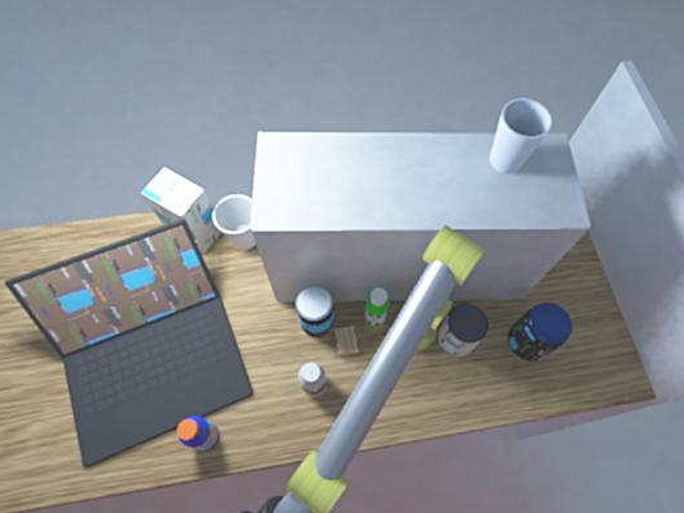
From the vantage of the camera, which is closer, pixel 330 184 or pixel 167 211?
pixel 330 184

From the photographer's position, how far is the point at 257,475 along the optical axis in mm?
1682

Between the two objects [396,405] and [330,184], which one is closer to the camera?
[330,184]

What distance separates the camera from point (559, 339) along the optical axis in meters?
0.867

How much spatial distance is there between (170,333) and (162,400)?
124 millimetres

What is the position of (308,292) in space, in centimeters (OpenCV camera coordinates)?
(-6.1, 6.4, 90.9)

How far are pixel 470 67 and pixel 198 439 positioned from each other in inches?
86.79

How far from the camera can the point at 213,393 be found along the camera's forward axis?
944 mm

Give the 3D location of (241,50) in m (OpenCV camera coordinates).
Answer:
(-0.498, -1.026, 2.469)

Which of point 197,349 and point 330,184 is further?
point 197,349

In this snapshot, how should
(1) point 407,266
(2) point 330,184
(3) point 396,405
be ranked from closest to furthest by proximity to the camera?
(2) point 330,184, (1) point 407,266, (3) point 396,405

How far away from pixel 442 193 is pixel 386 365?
28.7 centimetres

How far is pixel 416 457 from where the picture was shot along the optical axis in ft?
5.582

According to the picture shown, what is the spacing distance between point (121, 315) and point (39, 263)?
0.253 metres

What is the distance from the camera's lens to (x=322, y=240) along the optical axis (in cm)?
77.1

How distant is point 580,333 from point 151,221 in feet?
3.058

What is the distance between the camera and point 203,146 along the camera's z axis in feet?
7.306

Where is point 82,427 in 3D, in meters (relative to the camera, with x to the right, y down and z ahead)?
(-0.460, 0.304, 0.921)

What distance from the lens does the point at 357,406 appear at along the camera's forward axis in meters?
0.637

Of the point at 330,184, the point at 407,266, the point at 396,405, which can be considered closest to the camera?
the point at 330,184

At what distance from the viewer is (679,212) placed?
815 millimetres

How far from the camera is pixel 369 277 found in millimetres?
915

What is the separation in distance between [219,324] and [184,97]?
1683mm
